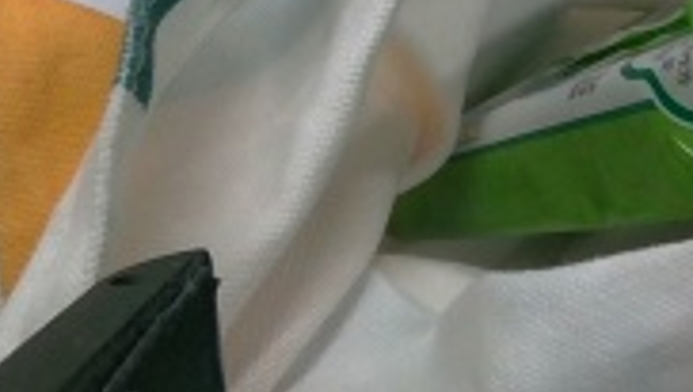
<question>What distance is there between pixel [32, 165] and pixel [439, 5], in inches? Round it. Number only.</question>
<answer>3</answer>
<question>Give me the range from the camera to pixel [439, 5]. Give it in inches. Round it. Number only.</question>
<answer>6</answer>
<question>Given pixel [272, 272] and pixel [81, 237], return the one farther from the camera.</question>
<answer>pixel [272, 272]</answer>
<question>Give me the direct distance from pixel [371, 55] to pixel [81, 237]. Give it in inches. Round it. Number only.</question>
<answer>2</answer>
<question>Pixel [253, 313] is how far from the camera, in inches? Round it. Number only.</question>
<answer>5</answer>
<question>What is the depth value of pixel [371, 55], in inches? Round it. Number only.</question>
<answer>5</answer>
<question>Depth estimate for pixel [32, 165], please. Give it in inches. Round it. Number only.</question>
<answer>5</answer>
